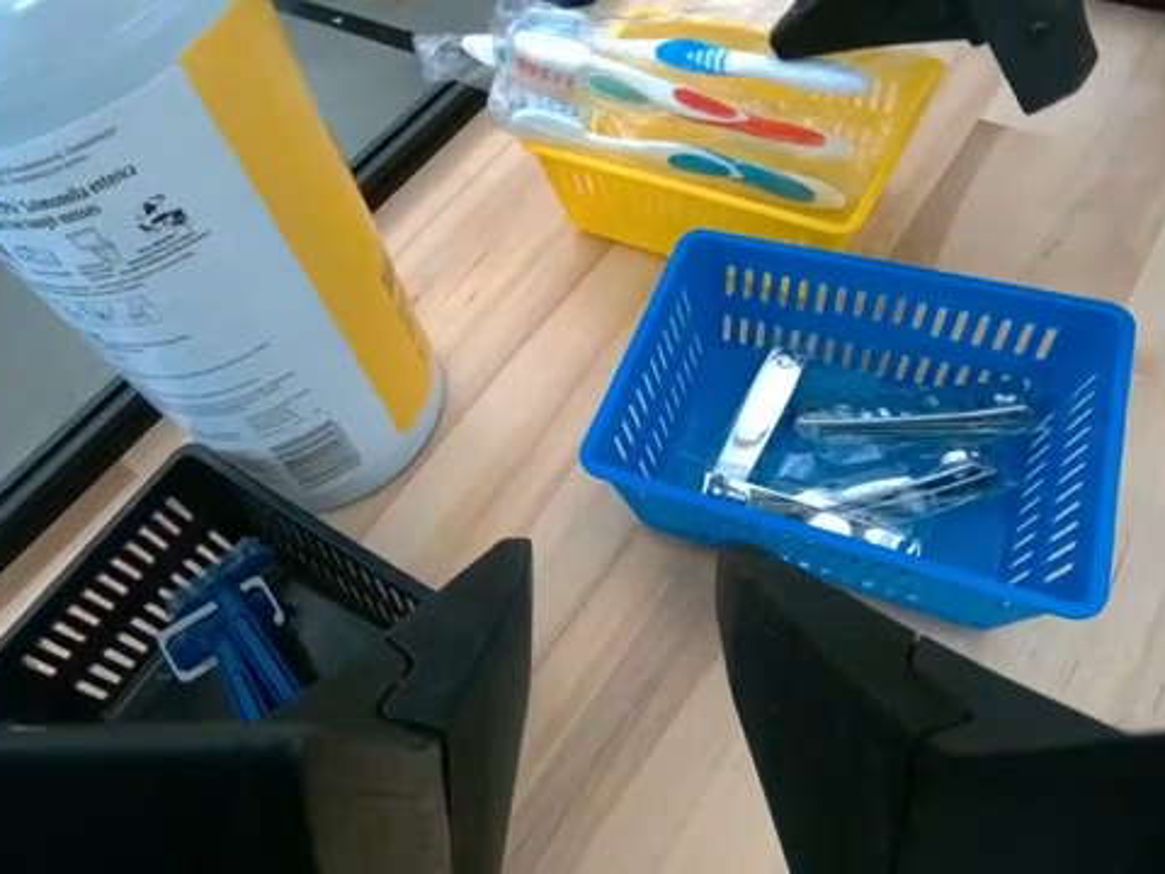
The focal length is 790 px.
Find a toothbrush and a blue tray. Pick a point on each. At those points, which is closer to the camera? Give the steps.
Toothbrush: at (692, 57), depth: about 35.1 cm
Blue tray: at (916, 326), depth: about 28.9 cm
Compare the depths: 28.9 < 35.1
Closer to the camera: blue tray
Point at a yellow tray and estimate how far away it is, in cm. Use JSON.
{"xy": [629, 202], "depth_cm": 34.8}
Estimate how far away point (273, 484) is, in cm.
30.5
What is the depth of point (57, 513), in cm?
35.0
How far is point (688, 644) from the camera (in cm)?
27.6
